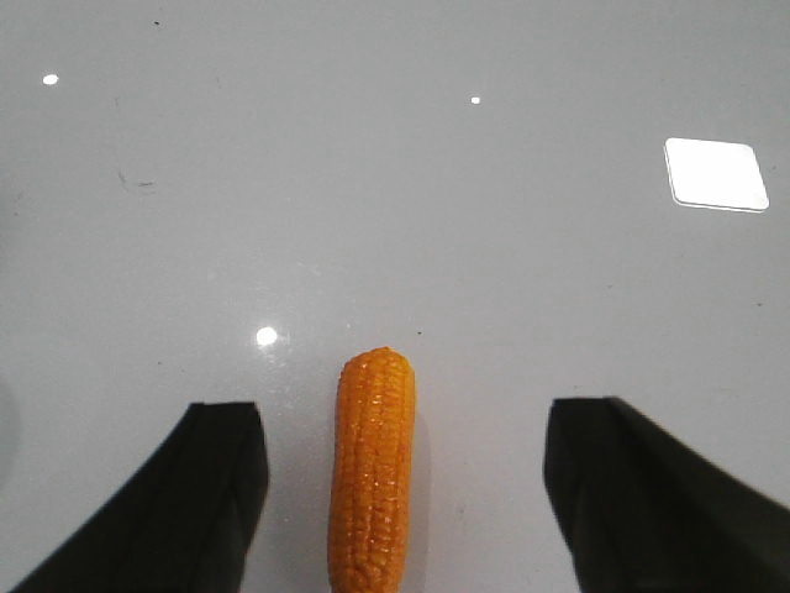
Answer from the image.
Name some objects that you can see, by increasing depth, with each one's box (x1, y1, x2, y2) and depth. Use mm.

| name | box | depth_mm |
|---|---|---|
| orange textured cylinder | [328, 347, 416, 593] | 286 |
| white square | [665, 138, 769, 212] | 483 |

